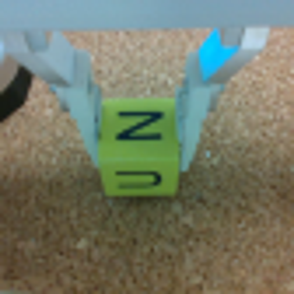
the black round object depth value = 0.218 metres.
